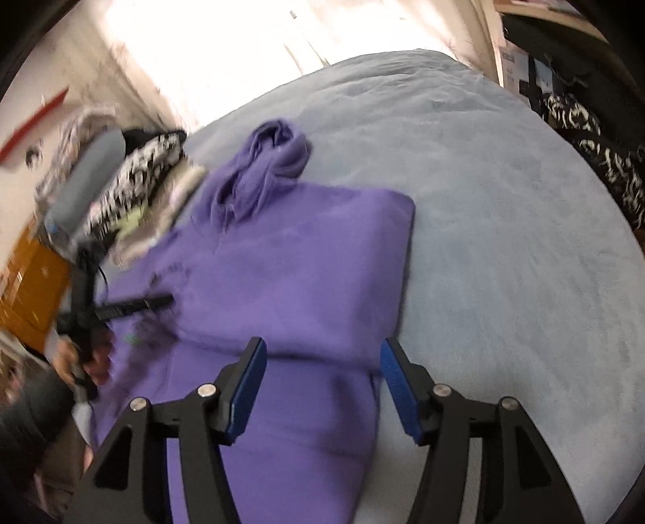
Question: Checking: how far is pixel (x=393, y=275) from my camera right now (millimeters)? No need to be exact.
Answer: 216 millimetres.

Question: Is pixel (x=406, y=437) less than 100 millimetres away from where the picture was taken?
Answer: Nope.

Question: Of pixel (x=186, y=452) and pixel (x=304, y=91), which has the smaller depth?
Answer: Pixel (x=186, y=452).

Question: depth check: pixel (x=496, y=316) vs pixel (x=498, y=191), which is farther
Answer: Pixel (x=498, y=191).

